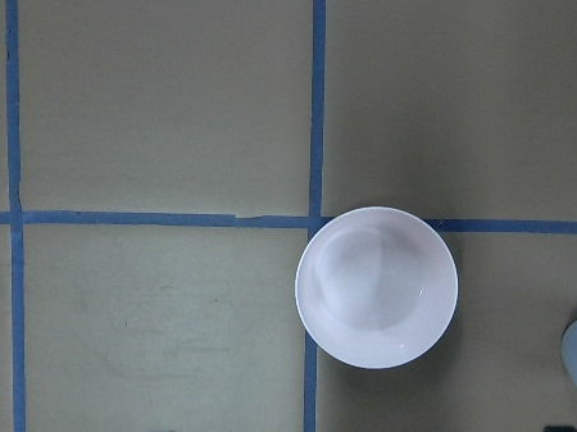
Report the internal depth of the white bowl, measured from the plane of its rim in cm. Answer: Roughly 4.1 cm
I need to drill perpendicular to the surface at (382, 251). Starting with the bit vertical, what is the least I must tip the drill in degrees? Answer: Roughly 3°
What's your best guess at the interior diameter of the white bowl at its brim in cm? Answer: Roughly 11.2 cm
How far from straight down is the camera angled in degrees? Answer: Roughly 6°
